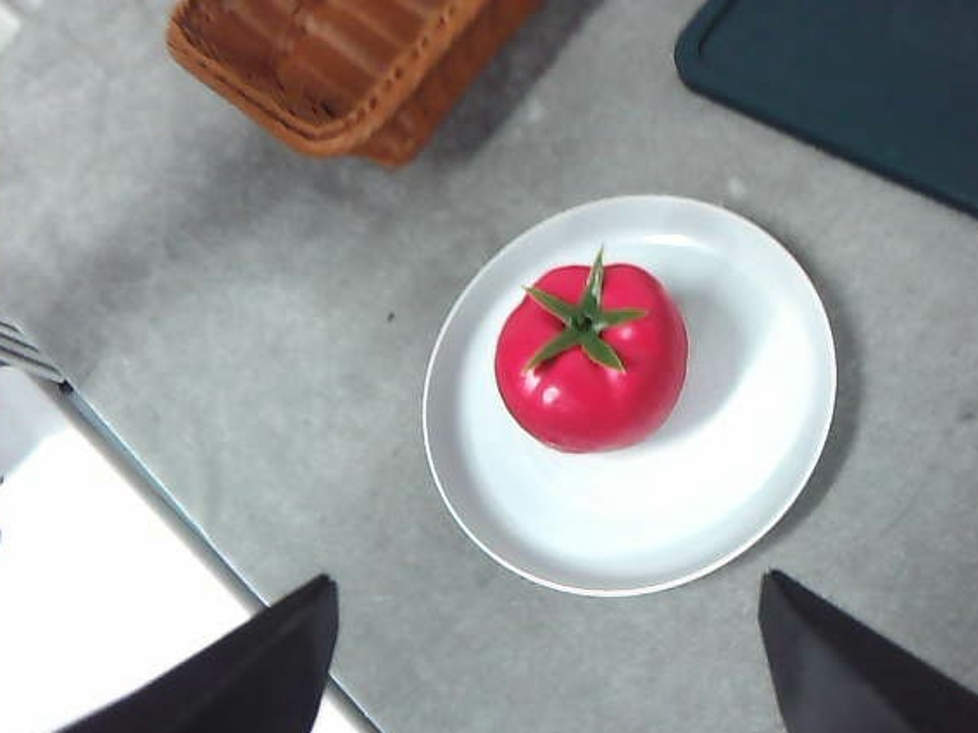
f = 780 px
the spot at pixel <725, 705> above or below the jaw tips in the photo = below
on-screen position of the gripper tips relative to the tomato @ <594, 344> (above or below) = below
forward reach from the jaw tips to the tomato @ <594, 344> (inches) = 7.1
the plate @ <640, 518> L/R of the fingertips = right
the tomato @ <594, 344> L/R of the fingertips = right
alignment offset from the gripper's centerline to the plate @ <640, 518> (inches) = right by 1.5, then down by 3.6
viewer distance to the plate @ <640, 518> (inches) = 13.1
